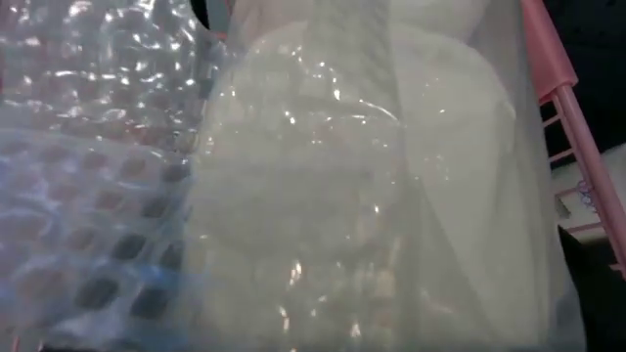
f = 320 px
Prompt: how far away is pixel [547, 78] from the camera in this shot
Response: 17 cm

